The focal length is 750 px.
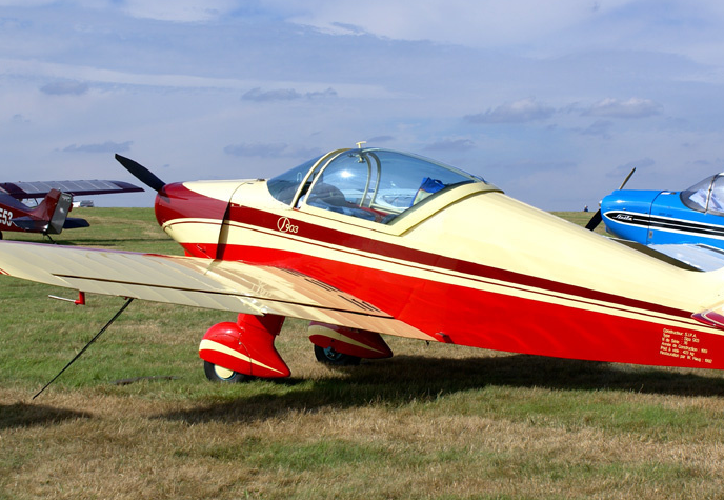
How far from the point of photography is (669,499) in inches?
158

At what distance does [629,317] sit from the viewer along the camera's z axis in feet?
19.0

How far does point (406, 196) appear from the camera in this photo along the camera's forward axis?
6.60 meters

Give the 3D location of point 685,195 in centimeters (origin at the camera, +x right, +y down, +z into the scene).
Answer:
(534, -90, 1205)

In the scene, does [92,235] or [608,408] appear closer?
[608,408]

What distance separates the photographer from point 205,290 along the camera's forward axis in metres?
6.15

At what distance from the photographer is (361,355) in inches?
302

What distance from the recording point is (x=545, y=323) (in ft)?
19.6

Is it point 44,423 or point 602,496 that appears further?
point 44,423

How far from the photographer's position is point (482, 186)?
669 cm

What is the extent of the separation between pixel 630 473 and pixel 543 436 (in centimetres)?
90

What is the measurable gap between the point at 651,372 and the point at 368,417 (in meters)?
3.42

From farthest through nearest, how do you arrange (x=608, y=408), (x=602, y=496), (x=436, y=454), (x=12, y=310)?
(x=12, y=310)
(x=608, y=408)
(x=436, y=454)
(x=602, y=496)

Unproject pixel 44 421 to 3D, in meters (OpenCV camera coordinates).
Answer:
(-2.37, 1.29, 5.72)

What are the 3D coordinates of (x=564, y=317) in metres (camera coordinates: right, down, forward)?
(1.63, 0.54, 5.92)

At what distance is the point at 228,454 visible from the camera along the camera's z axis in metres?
5.06

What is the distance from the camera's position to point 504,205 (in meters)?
6.46

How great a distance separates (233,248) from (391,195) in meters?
1.86

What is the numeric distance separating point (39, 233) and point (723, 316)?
2592 cm

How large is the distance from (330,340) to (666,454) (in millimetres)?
3790

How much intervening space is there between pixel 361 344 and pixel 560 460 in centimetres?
320

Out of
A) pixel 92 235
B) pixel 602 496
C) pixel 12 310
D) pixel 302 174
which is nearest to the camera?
pixel 602 496

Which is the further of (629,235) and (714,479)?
(629,235)
